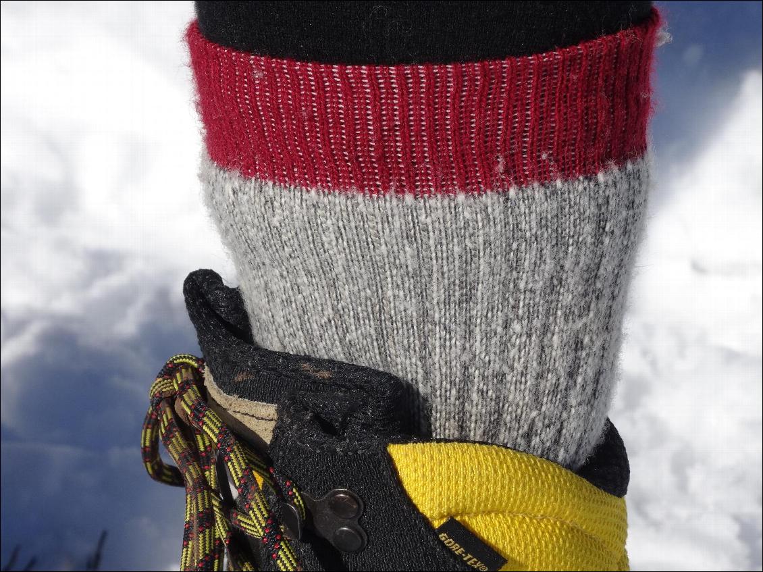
length the ribbed knit cuff @ (428, 117) please
Give it in inches. No need to be exact.
4 inches
How wide is the grey knitted sock @ (441, 224), so I know how far to open the claw, in inches? No need to be exact.
5 inches
Report the depth value at the grey knitted sock @ (441, 224). Give it in inches. No need to be exact.
12 inches
